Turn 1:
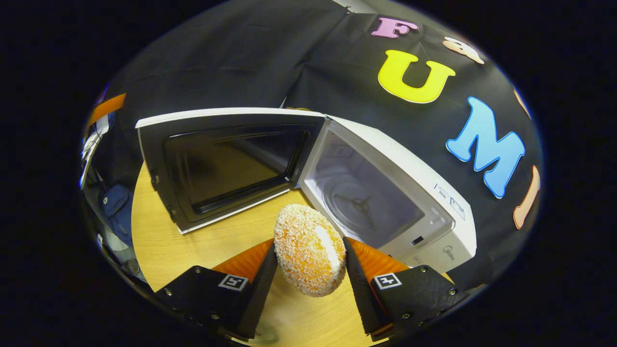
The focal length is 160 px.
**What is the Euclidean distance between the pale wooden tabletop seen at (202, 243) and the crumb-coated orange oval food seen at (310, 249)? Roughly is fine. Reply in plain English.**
My estimate is 245 millimeters.

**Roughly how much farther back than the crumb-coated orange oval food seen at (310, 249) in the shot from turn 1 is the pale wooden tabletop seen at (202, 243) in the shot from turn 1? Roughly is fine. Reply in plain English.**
110 millimeters behind.

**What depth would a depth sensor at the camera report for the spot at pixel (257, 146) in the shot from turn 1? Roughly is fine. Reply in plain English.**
It's roughly 248 millimeters from the lens.

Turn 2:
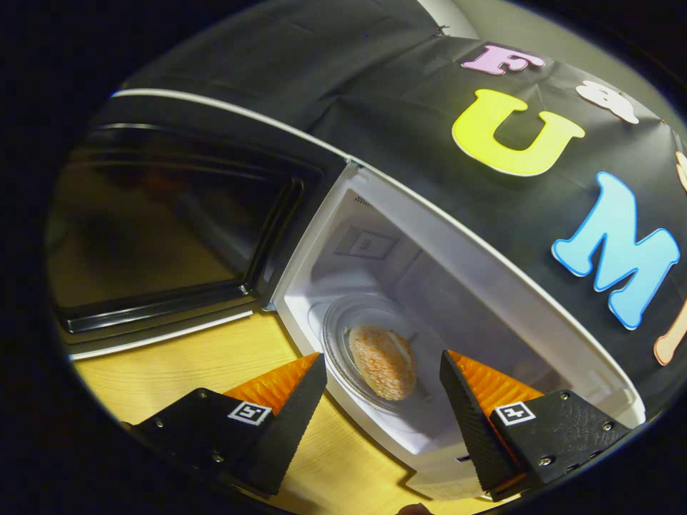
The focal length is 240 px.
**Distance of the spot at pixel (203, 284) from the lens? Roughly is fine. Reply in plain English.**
That's 208 millimeters.

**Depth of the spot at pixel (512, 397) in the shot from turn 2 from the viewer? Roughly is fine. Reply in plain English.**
It's about 65 millimeters away.

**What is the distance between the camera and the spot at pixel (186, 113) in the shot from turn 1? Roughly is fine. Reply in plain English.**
Roughly 123 millimeters from the viewpoint.

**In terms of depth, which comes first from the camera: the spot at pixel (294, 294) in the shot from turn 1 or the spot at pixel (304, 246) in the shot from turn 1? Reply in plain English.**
I'd say the spot at pixel (304, 246) in the shot from turn 1.

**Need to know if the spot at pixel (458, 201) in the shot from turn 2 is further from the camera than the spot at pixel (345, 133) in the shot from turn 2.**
nope

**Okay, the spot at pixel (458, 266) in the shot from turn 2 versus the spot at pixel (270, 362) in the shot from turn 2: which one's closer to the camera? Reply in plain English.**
That would be the spot at pixel (458, 266) in the shot from turn 2.

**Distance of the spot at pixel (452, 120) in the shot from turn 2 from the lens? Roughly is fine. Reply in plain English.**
Approximately 485 millimeters.

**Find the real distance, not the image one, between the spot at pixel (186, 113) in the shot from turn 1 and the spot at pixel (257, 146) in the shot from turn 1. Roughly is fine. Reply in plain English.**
About 139 millimeters apart.

